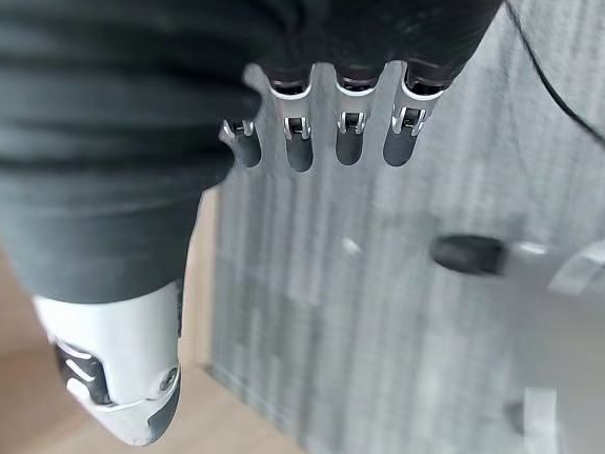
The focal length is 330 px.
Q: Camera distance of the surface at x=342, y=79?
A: Around 5.2 inches
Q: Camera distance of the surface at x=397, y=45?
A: Around 3.2 inches
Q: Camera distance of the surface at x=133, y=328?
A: Around 2.4 inches
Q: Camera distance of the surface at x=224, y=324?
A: Around 30.8 inches
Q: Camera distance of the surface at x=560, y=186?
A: Around 19.8 inches
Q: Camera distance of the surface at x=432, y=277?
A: Around 23.1 inches
